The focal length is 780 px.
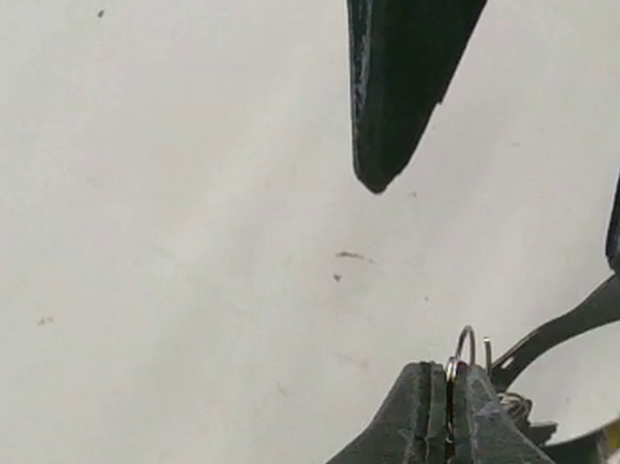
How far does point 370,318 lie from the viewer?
0.477 meters

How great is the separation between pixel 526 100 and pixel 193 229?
0.238 metres

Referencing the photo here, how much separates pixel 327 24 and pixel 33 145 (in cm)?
23.9

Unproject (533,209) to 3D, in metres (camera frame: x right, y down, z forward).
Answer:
(0.138, -0.014, 0.465)

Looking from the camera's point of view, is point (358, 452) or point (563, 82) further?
point (563, 82)

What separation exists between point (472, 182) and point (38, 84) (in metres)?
0.359

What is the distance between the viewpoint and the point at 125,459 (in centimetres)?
49.9

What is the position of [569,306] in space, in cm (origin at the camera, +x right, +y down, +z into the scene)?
(15.1, 4.3, 43.4)

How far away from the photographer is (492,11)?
1.743 feet

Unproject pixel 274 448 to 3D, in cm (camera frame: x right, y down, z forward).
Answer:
(-2.0, 12.9, 46.6)

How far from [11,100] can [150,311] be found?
230 millimetres

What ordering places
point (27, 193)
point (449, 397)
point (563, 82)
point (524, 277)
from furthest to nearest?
point (27, 193) → point (563, 82) → point (524, 277) → point (449, 397)

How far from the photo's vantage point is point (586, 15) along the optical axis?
50.5 centimetres

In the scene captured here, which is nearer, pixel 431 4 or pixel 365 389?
pixel 431 4

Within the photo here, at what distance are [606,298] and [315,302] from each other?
0.590 ft

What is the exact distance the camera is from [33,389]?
544 mm

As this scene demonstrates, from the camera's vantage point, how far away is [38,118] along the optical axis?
0.640 metres

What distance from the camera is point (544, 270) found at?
448 millimetres

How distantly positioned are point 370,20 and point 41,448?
44.1 centimetres

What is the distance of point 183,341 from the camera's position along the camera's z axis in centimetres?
51.8

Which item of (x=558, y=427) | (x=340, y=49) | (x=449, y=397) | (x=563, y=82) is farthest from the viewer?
(x=340, y=49)

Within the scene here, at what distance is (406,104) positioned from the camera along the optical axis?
181 mm

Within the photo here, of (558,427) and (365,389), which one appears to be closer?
(558,427)
